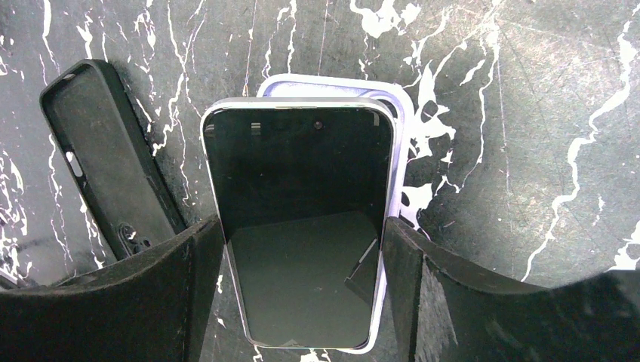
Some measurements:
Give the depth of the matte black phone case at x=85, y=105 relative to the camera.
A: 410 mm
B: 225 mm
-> B
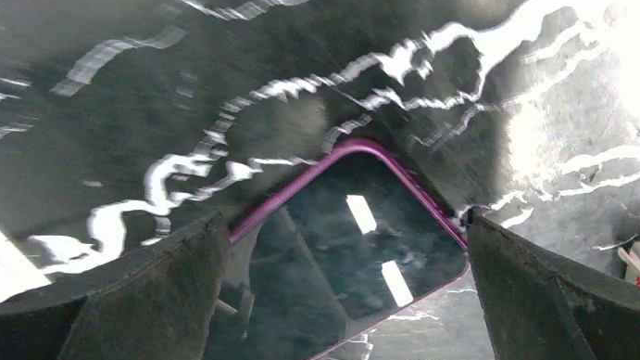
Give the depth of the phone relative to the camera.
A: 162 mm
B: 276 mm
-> A
